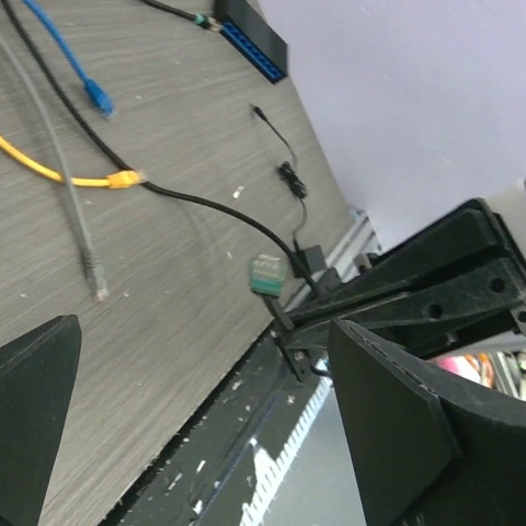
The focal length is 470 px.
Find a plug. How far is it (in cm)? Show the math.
Location: (95, 92)
Endpoints: (84, 81), (113, 114)
Apparent size = √((113 - 84)² + (114 - 81)²) = 44 px
Real size ≈ 3.8 cm
Distance = focal length × real size / apparent size = 470 × 3.8 / 44 = 40.6 cm
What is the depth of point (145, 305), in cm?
43.1
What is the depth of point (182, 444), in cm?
42.4
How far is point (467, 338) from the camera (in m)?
0.272
